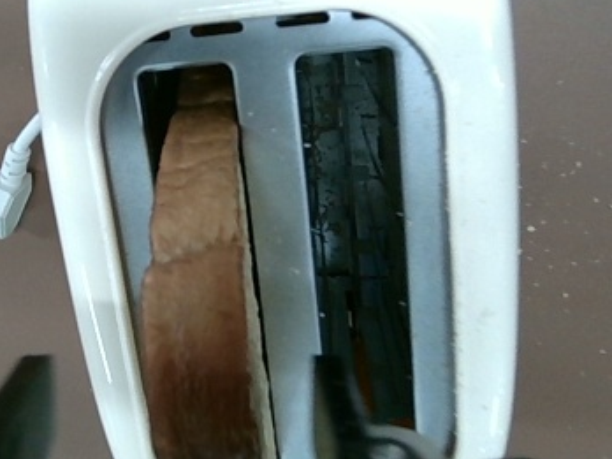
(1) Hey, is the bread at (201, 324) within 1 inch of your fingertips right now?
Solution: No
